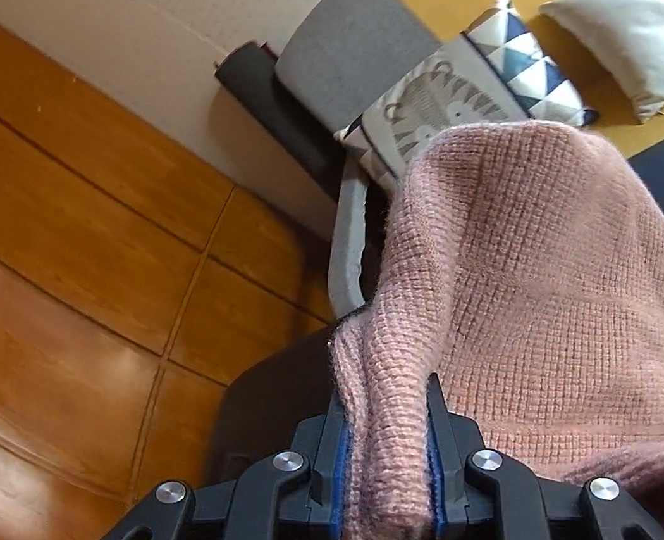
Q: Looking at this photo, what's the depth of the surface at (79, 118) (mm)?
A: 1071 mm
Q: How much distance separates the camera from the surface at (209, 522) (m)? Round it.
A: 0.06 m
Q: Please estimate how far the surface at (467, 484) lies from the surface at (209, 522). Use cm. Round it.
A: 6 cm
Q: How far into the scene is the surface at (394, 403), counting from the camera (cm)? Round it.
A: 9 cm
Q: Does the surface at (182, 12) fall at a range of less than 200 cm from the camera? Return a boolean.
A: true
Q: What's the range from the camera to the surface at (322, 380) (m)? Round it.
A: 0.61 m
